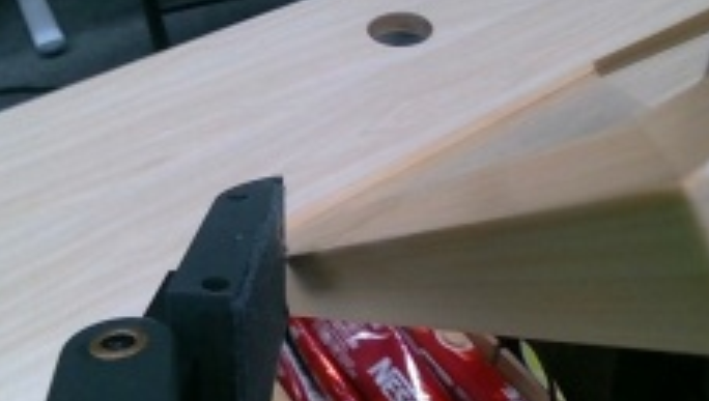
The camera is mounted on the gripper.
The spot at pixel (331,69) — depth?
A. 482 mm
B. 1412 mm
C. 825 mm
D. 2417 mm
A. 482 mm
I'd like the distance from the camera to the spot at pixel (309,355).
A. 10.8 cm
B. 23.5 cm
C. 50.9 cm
B. 23.5 cm
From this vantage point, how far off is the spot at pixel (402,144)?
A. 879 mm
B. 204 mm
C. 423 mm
C. 423 mm
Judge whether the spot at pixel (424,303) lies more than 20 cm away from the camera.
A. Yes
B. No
B. No
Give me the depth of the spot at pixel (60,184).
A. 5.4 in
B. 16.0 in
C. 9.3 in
B. 16.0 in
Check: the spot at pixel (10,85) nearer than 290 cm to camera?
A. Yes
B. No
A. Yes
